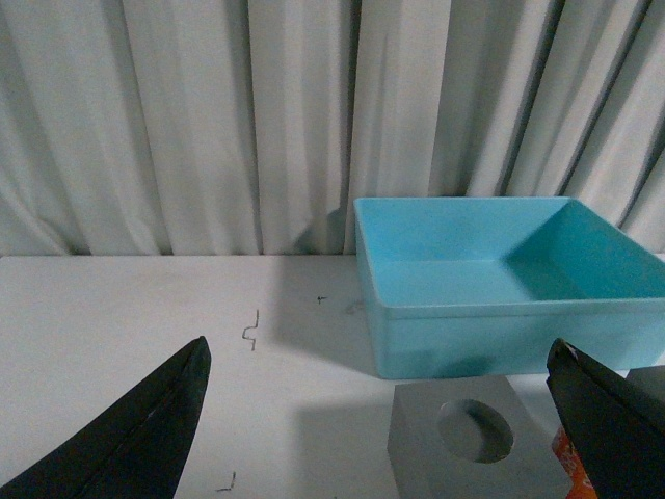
distance from camera to the round-recess block (mm) = 286
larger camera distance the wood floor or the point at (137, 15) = no wood floor in this image
the point at (88, 368) camera depth (mm) = 441
box position in the image = (468, 333)
